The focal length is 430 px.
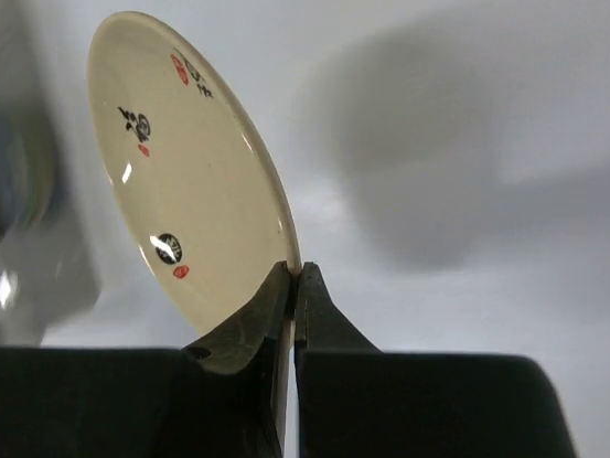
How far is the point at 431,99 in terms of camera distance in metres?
0.263

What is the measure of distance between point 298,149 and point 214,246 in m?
0.141

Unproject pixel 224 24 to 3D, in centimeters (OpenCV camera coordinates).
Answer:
(-6.4, -16.2, 33.8)

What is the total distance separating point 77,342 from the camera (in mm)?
542

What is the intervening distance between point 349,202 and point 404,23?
0.396ft

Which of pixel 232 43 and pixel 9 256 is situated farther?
pixel 9 256

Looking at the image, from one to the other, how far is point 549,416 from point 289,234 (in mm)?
122

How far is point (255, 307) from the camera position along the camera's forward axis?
0.101 metres

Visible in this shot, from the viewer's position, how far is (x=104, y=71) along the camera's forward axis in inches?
7.50

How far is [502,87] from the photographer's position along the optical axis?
24.0cm

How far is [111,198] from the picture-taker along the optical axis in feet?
1.490

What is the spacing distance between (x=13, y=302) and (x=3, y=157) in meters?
0.256

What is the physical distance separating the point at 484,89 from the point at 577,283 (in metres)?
0.121

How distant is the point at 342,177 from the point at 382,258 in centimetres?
6.3

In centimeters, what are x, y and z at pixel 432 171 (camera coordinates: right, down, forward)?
(8.1, -3.6, 27.0)

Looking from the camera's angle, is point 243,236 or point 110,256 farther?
point 110,256

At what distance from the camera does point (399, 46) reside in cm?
26.8

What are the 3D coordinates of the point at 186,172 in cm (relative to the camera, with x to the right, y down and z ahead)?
(-5.3, -2.5, 19.5)

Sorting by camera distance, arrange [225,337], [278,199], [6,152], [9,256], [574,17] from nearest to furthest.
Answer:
1. [225,337]
2. [278,199]
3. [574,17]
4. [6,152]
5. [9,256]

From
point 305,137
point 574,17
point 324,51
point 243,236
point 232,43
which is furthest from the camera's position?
point 232,43

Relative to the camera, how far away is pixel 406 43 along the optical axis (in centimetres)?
26.5

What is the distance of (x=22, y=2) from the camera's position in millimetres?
485
